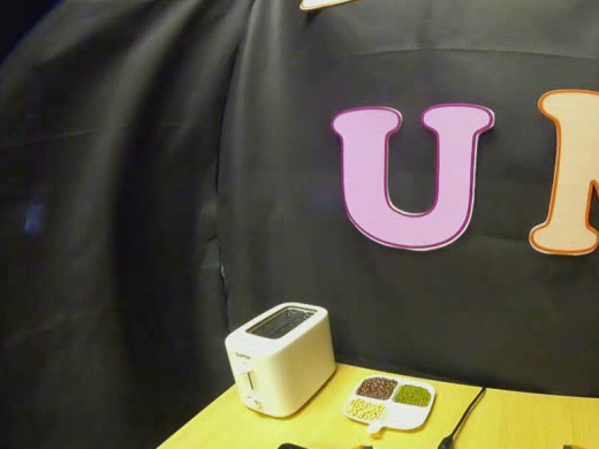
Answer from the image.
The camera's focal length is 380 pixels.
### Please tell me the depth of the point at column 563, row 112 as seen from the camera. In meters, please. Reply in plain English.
The point at column 563, row 112 sits 0.428 m from the camera.

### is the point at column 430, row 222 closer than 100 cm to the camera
Yes.

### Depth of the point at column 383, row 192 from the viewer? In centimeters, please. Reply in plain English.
The estimated depth of the point at column 383, row 192 from the camera is 64.6 cm.

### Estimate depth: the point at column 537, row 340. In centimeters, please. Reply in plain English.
The distance from the camera to the point at column 537, row 340 is 50.7 cm.

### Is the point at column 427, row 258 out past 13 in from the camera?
Yes.

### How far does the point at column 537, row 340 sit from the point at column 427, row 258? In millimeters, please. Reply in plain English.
Measured in 3D, the distance from the point at column 427, row 258 to the point at column 537, row 340 is 263 mm.

